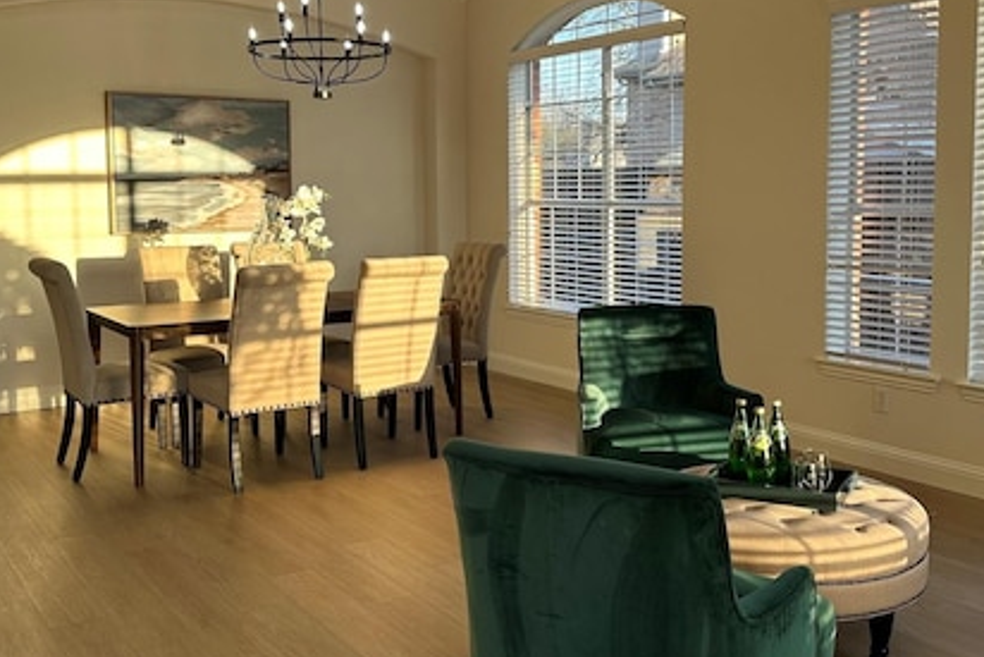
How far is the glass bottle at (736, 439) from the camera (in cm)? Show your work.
Endpoints: (738, 397), (734, 480)
True size: about 27.5 cm
Apparent size = sqrt((738 - 734)^2 + (480 - 397)^2) = 83 px
Focal length: about 1020 px
Depth = focal length * true size / apparent size = 1020 * 27.5 / 83 = 338.0 cm
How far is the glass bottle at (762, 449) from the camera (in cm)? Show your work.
Endpoints: (761, 405), (760, 484)
True size: about 25.6 cm
Apparent size = sqrt((761 - 760)^2 + (484 - 405)^2) = 79 px
Depth = focal length * true size / apparent size = 1020 * 25.6 / 79 = 330.5 cm
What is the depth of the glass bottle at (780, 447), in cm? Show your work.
Endpoints: (776, 399), (784, 485)
True size: about 28.4 cm
Apparent size = sqrt((784 - 776)^2 + (485 - 399)^2) = 86 px
Depth = focal length * true size / apparent size = 1020 * 28.4 / 86 = 336.8 cm
